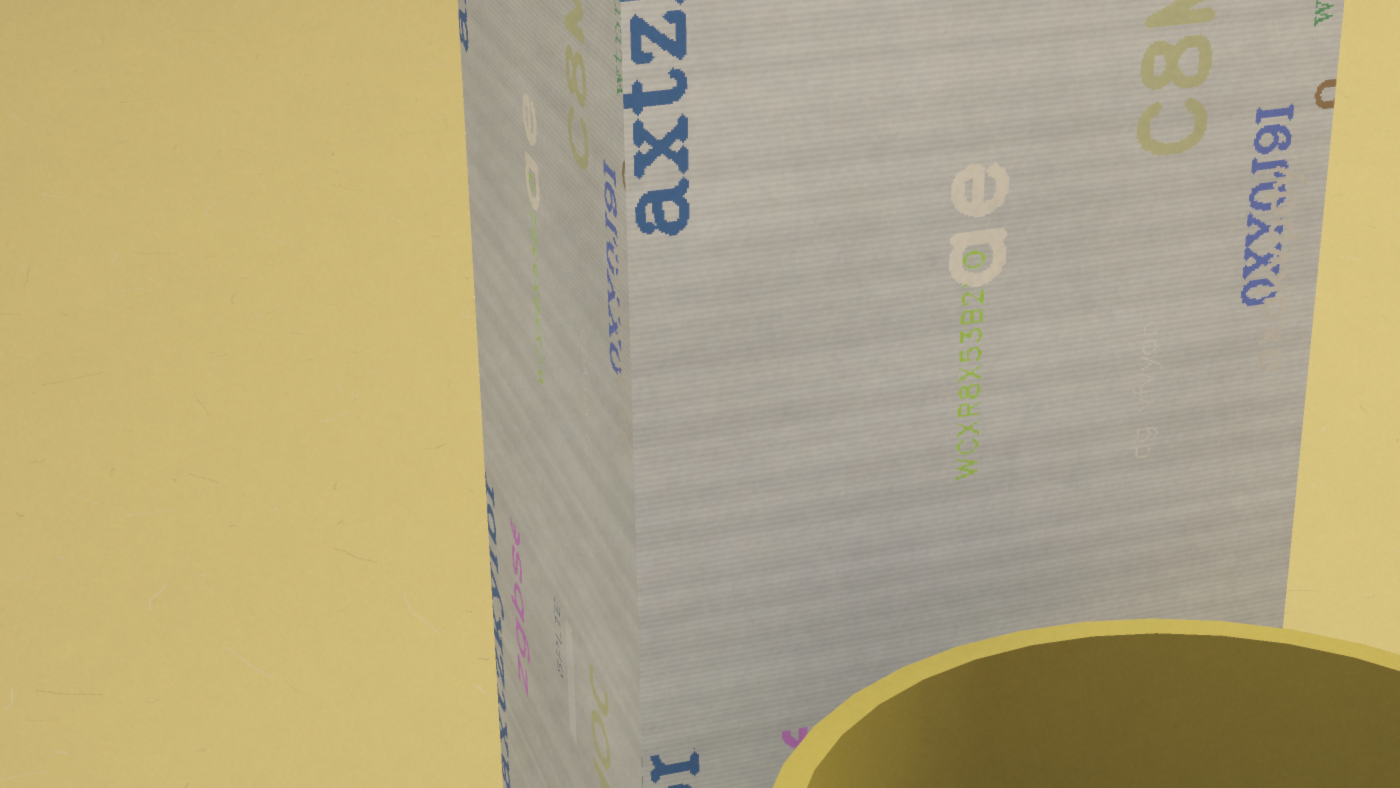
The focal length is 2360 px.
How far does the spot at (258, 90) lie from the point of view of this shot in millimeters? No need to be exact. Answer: 781 mm
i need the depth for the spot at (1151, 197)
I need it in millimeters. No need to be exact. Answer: 244 mm
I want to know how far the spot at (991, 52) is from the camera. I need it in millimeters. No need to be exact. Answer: 232 mm
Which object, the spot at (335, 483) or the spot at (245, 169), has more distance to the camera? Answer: the spot at (245, 169)
